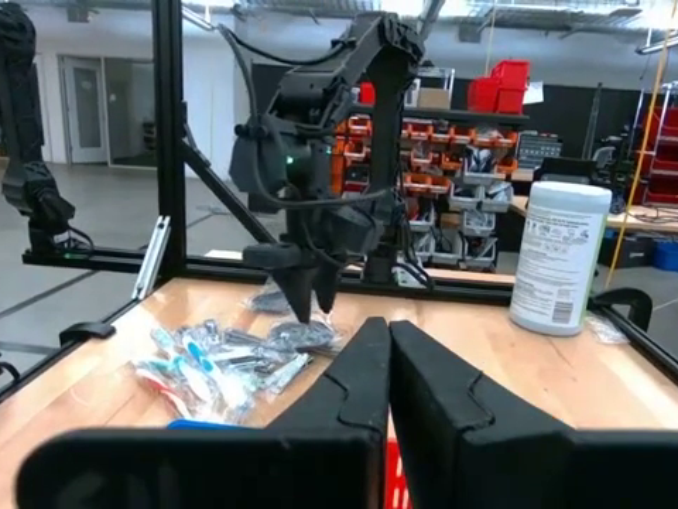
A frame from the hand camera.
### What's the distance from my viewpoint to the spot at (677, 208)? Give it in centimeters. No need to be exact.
It's about 249 centimeters away.

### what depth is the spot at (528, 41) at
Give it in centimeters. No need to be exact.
The spot at (528, 41) sits about 467 centimeters away.

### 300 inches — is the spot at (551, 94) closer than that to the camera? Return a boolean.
True

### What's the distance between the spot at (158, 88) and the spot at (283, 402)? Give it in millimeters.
They're about 527 millimeters apart.

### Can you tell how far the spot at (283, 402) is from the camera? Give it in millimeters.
462 millimeters or so.

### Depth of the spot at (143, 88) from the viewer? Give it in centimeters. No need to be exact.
The depth is 534 centimeters.

